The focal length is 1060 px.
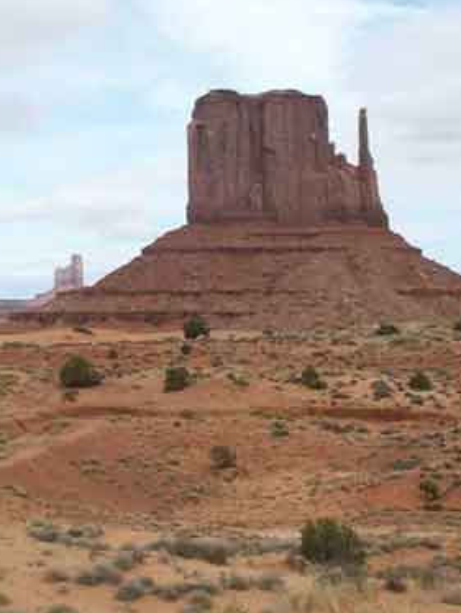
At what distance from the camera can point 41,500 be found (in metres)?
23.2

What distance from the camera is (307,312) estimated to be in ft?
250

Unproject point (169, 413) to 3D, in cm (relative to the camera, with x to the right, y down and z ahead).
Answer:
(-191, 338, 3345)

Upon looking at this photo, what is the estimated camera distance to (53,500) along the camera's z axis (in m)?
23.6

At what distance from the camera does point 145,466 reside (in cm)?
2771

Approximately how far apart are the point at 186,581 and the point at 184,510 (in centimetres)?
1050

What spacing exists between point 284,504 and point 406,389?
1399 centimetres

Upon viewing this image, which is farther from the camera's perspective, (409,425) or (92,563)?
(409,425)

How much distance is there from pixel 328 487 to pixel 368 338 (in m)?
26.5

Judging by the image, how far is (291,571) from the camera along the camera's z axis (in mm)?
16331

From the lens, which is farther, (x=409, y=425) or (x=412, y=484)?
(x=409, y=425)

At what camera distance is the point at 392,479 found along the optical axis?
26132mm

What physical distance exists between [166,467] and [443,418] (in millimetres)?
10082

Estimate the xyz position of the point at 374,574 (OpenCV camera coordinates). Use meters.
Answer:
(2.12, 3.93, 15.61)

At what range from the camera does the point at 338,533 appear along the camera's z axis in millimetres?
16992

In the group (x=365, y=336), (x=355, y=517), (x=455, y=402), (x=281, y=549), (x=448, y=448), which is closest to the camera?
(x=281, y=549)

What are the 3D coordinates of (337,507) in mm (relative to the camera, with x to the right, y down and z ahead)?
(2471, 4657, 24647)

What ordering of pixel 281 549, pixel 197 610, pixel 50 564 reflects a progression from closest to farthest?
pixel 197 610 < pixel 50 564 < pixel 281 549

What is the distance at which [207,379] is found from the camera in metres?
38.3

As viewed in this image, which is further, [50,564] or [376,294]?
[376,294]

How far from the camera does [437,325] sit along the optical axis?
2523 inches

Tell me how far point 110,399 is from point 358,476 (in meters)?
11.2

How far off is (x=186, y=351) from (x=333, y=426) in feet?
54.0
